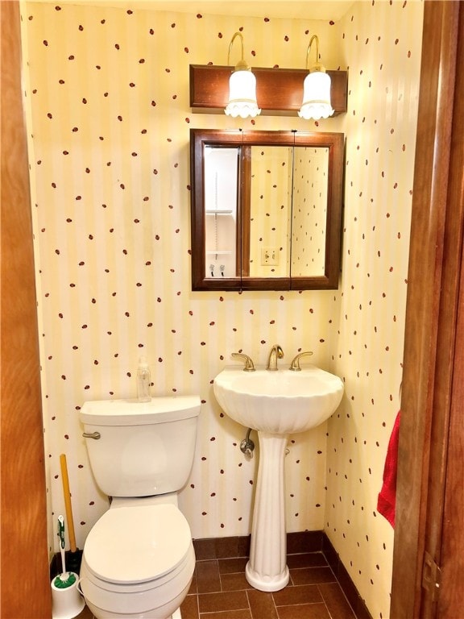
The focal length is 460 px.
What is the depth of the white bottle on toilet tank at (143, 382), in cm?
199.6
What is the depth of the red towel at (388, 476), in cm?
131.0
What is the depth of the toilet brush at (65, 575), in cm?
189.2
